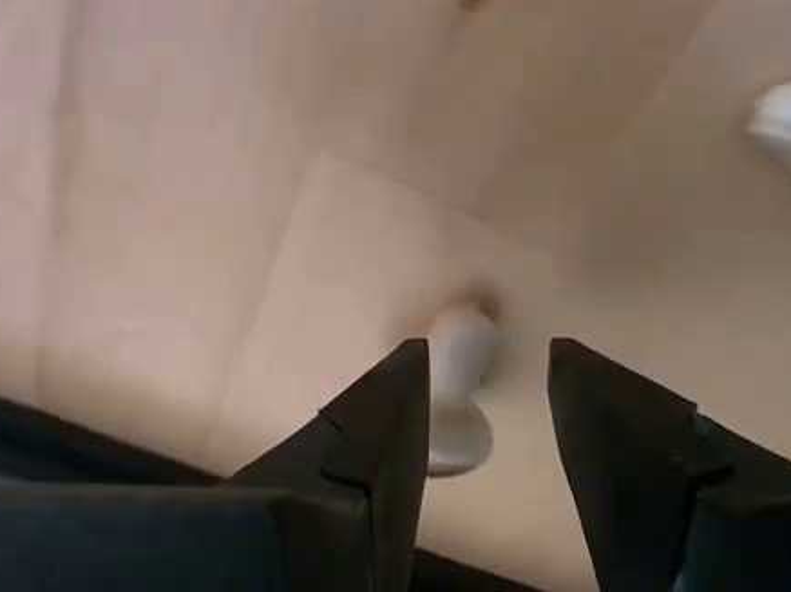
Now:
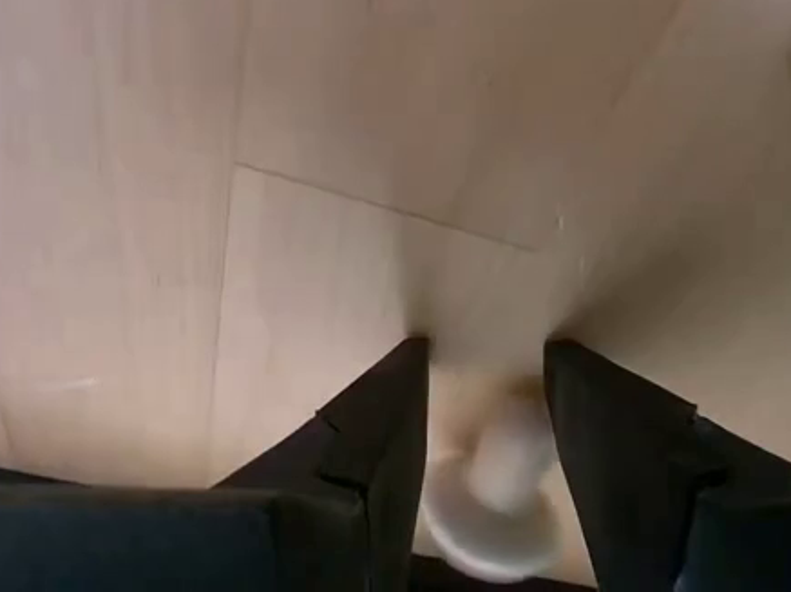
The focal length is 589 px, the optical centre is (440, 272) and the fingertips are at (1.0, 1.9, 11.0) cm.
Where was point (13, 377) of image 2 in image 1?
[66, 315]
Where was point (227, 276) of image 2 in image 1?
[284, 241]
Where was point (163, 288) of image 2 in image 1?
[223, 247]
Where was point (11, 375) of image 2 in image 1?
[65, 314]
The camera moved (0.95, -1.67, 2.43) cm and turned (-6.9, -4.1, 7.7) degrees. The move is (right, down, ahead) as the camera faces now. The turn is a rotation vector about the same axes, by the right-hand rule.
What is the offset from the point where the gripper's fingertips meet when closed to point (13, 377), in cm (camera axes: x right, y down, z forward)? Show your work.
In image 1: (66, 315)
Lens distortion: small
With the camera's turn undone = (66, 315) rotated by (6.9, 4.1, -7.7) degrees = (129, 289)
Shift in x = 129 - 13 = 116 px
Pixels from centre = 129 - 440 = -311 px
Depth = (focal length * move right - pixels from centre * move ahead) / shift = (589 * 0.95 - (-311) * 2.43) / 116 = (559.55 - (-755.73)) / 116 = 1315.28 / 116 = 11.3 cm
Right of the camera ≈ -8.3 cm
Down from the camera ≈ 2.1 cm
Offset = (right, down, depth) - fingertips = (-8.3, 2.1, 11.3) - (1.0, 1.9, 11.0) = (-9.3, 0.2, 0.3) cm
Is that point where the fingertips would close? no
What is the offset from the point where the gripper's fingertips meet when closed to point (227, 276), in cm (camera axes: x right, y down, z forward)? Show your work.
In image 1: (284, 241)
Lens distortion: small
With the camera's turn undone = (284, 241) rotated by (6.9, 4.1, -7.7) degrees = (319, 189)
Shift in x = 319 - 227 = 92 px
Pixels from centre = 319 - 440 = -121 px
Depth = (focal length * move right - pixels from centre * move ahead) / shift = (589 * 0.95 - (-121) * 2.43) / 92 = (559.55 - (-294.03)) / 92 = 853.58 / 92 = 9.3 cm
Right of the camera = (x - centre x) * depth / focal length = (227 - 440) * 9.3 / 589 = -3.4 cm
Down from the camera = (y - centre y) * depth / focal length = (276 - 272) * 9.3 / 589 = 0.1 cm
Offset = (right, down, depth) - fingertips = (-3.4, 0.1, 9.3) - (1.0, 1.9, 11.0) = (-4.4, -1.8, -1.7) cm
Is that point where the fingertips would close? no
